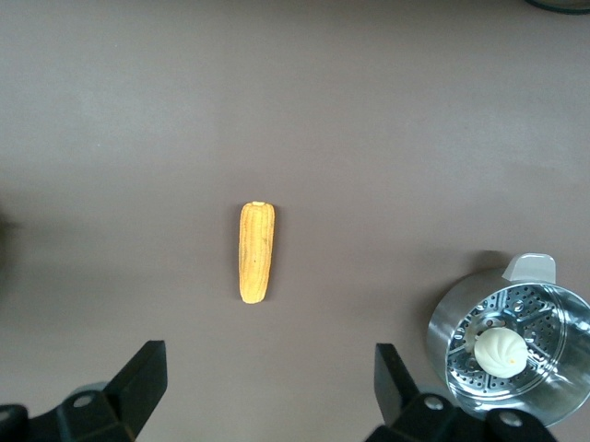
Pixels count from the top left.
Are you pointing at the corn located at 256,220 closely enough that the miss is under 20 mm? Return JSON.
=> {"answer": false}
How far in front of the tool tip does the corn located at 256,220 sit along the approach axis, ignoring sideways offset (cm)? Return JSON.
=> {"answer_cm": 35.9}
